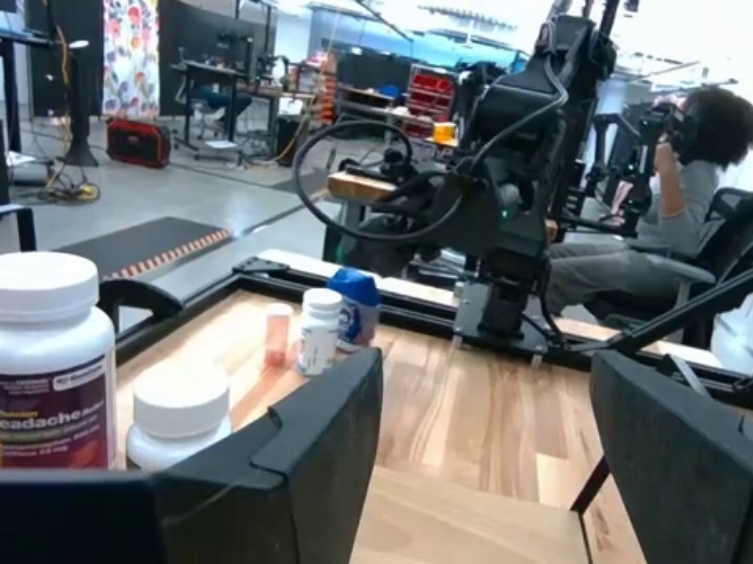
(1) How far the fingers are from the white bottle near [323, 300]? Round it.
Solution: 17in
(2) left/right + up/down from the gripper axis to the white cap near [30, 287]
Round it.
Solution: 8in to the left, then 1in down
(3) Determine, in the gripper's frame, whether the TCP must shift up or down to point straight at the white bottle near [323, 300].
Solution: down
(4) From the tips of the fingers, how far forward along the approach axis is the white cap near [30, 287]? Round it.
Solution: 5in
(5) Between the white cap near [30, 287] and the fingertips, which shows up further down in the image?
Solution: the fingertips
